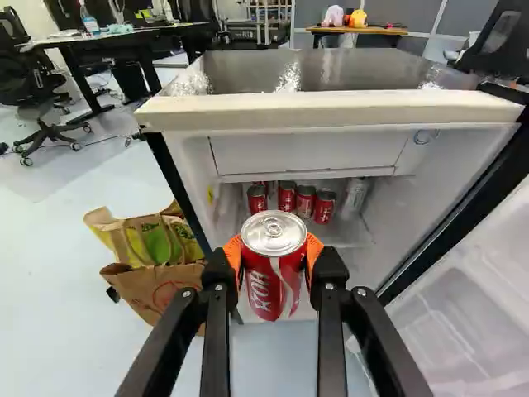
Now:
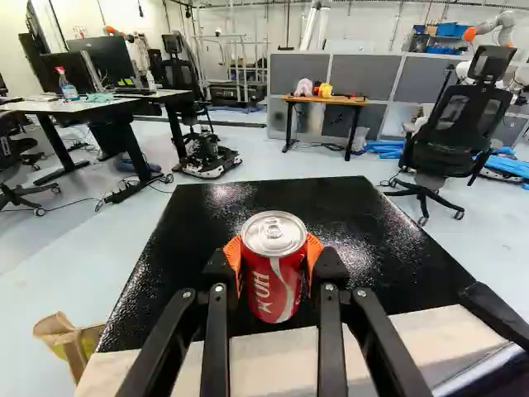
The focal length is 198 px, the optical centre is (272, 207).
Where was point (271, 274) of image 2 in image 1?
moved
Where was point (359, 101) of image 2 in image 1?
[397, 30]
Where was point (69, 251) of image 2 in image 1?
[106, 178]
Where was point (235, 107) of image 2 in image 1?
[256, 49]
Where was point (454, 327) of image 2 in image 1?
[469, 98]
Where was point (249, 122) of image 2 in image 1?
hidden
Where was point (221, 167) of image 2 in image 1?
hidden
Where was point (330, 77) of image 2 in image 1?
[364, 3]
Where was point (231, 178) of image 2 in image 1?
hidden
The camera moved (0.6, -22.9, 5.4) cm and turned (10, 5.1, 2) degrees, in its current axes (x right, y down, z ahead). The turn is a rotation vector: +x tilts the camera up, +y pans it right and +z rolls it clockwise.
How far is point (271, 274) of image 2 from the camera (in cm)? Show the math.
In image 1: it moved, so can't triangulate
Estimated depth: about 15.6 cm
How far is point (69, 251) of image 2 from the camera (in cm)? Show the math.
In image 1: (106, 178)
Lens distortion: too large to triangulate
Estimated depth: about 130.9 cm
